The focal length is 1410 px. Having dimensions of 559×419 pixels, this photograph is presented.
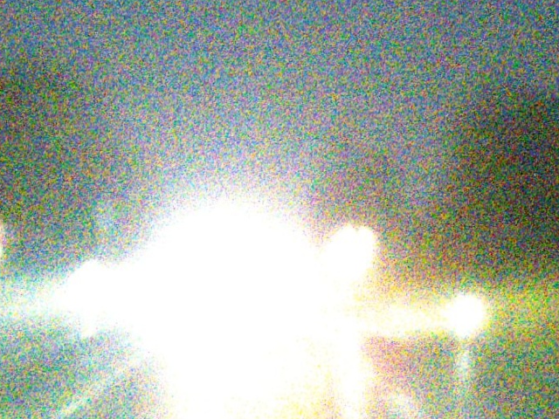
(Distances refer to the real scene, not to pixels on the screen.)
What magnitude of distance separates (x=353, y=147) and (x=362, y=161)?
1.96ft

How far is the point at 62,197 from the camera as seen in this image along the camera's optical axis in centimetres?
5468

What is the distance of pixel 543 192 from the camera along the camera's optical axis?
4420cm

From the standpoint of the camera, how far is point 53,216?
5461 centimetres

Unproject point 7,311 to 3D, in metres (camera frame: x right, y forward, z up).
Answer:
(-10.49, 54.25, -3.74)

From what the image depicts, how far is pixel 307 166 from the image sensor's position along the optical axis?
5448cm

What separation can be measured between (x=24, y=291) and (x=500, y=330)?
81.6 ft

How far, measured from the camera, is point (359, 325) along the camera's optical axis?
5438cm

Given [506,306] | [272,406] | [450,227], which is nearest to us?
[272,406]

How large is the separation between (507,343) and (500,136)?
1452cm

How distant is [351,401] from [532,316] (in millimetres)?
15727

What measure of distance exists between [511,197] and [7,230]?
20013 mm

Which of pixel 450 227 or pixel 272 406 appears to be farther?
pixel 450 227

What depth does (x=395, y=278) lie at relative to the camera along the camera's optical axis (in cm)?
5441

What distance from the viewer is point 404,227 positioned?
5439cm

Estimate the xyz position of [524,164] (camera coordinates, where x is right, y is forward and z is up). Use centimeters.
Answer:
(771, 4452, 135)

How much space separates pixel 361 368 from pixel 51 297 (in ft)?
40.2

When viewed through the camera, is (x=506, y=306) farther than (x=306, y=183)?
No

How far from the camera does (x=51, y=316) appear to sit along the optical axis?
178 ft

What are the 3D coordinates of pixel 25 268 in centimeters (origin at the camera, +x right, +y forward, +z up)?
(-980, 5444, -217)

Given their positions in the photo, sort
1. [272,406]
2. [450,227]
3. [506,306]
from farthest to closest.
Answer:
[450,227], [506,306], [272,406]

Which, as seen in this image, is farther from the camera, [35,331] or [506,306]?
[35,331]

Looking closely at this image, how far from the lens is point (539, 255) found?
45.1 metres
